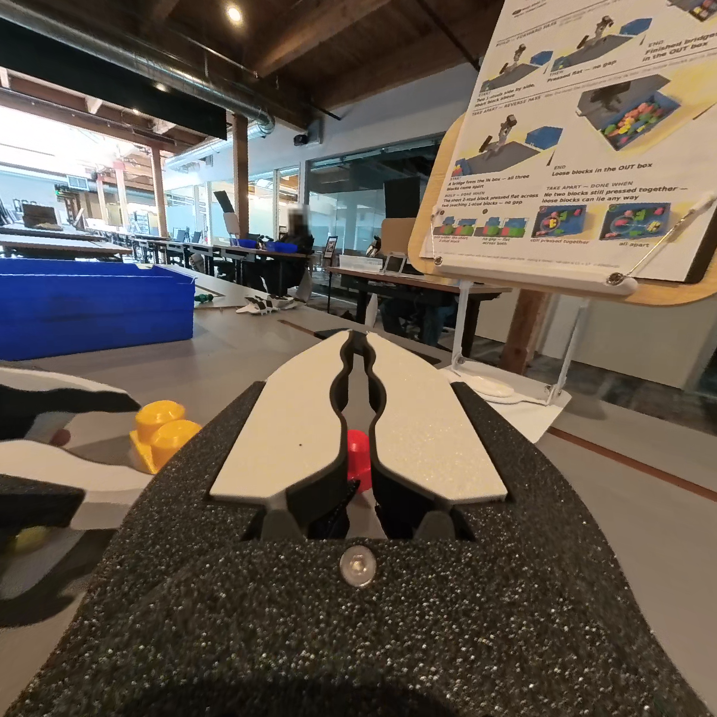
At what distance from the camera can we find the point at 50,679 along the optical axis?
0.133ft

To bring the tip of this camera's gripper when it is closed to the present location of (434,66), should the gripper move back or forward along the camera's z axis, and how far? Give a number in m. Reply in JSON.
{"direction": "forward", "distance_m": 3.432}

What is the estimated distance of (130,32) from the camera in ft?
11.213

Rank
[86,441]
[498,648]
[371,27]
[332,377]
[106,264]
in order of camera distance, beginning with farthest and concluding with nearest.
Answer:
1. [371,27]
2. [106,264]
3. [86,441]
4. [332,377]
5. [498,648]

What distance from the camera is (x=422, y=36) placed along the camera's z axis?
140.07 inches

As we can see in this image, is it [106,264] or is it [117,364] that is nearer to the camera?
[117,364]

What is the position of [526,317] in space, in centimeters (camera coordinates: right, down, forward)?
(125.3, -30.2, 224.5)

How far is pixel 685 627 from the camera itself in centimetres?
15.5

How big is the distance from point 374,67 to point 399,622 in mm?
5691

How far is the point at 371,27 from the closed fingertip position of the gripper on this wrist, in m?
5.062

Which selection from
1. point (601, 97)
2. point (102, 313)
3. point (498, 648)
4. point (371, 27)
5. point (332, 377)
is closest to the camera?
point (498, 648)

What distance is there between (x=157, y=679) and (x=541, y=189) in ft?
1.479

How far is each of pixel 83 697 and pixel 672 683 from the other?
0.075m

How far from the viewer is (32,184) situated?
15.874ft

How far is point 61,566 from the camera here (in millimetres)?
130

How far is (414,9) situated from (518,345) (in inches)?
146.75

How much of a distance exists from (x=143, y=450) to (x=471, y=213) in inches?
17.02

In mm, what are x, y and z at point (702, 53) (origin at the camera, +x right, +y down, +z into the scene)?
(310, -275, 271)

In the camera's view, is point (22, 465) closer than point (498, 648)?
No

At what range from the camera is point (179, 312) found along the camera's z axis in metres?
0.475

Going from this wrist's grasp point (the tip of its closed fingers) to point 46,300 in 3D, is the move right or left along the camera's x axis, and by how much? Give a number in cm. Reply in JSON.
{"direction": "left", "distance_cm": 37.4}

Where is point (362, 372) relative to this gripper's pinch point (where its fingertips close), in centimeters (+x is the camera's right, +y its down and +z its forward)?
(0.7, 3.0, 30.3)

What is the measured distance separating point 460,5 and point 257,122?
3059 millimetres

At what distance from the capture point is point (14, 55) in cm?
318.4

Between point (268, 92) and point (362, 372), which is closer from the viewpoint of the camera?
point (362, 372)

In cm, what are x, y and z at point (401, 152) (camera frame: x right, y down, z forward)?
(61.6, -293.9, 429.3)

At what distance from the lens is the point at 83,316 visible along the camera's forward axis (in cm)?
39.3
